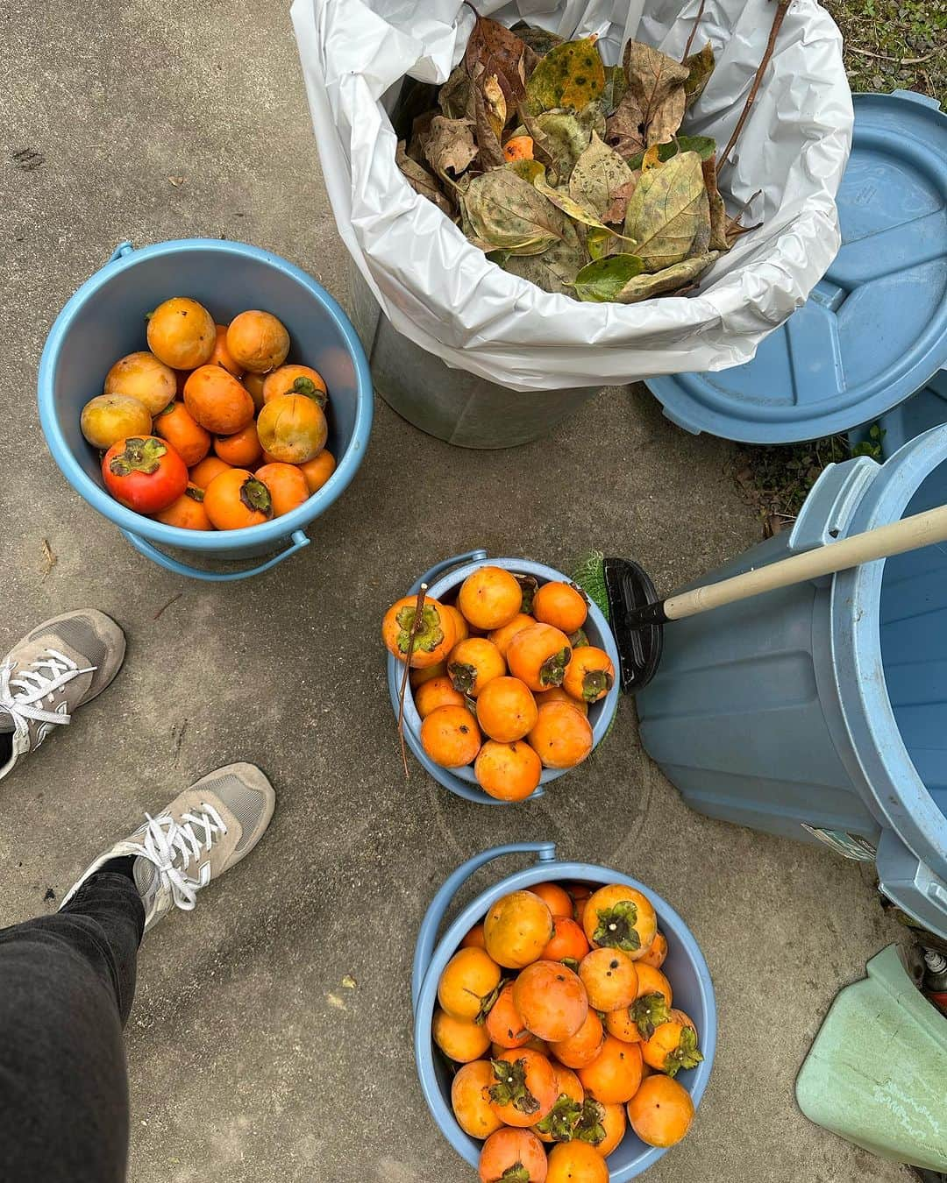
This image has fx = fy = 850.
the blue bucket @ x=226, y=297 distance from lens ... 84 cm.
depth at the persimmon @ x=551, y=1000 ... 68 cm.
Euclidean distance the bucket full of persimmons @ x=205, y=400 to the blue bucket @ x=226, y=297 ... 12 cm.
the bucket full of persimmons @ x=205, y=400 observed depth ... 80 cm.
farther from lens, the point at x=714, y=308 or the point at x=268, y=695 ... The point at x=268, y=695.
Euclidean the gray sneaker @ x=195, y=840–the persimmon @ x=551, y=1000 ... 39 cm.
